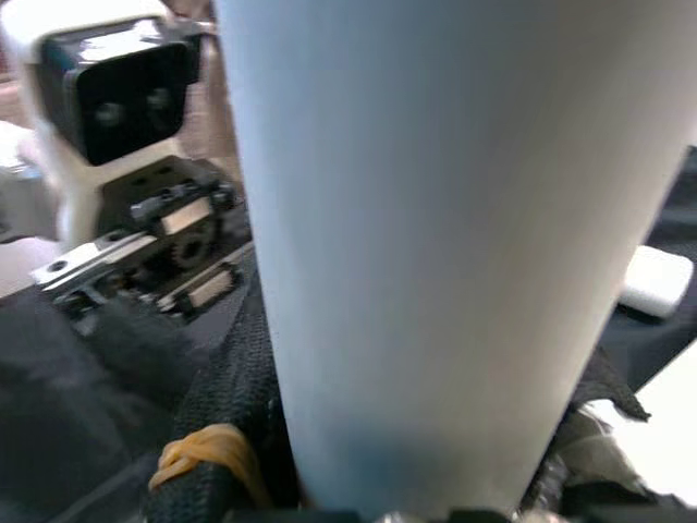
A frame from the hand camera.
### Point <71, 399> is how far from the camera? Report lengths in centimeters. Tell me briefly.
Seen from the camera, point <71, 399> lies at a depth of 28.2 centimeters.

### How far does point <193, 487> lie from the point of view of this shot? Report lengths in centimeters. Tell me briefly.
The camera sees point <193, 487> at a depth of 6.2 centimeters.

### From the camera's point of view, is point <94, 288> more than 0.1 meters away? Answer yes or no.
yes

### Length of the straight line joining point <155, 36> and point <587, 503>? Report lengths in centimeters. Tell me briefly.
In the real scene, point <155, 36> and point <587, 503> are separated by 15.3 centimeters, point to point.

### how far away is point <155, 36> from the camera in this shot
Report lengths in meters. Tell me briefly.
From the lens, point <155, 36> is about 0.130 meters away.

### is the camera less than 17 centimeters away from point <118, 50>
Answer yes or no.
yes

